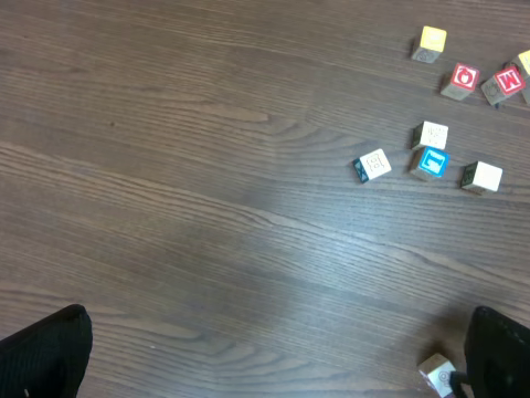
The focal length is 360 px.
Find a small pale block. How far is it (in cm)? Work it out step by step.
Position in the image: (371, 165)
Edges: (356, 172), (386, 158)
Apparent span = √((386 - 356)² + (172 - 158)²) = 33 px
Actual span ≈ 3.9 cm
Distance = focal length · actual span / apparent span = 360 · 3.9 / 33 = 42.5 cm
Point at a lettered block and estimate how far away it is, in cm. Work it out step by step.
Position in the image: (430, 44)
Edges: (415, 41), (442, 48)
Apparent span = √((442 - 415)² + (48 - 41)²) = 28 px
Actual span ≈ 3.6 cm
Distance = focal length · actual span / apparent span = 360 · 3.6 / 28 = 46.3 cm
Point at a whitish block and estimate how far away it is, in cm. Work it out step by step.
Position in the image: (481, 175)
Edges: (476, 193), (486, 163)
Apparent span = √((486 - 476)² + (193 - 163)²) = 32 px
Actual span ≈ 3.7 cm
Distance = focal length · actual span / apparent span = 360 · 3.7 / 32 = 41.6 cm
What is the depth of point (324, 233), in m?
0.447
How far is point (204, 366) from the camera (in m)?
0.425
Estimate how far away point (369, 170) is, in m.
0.428
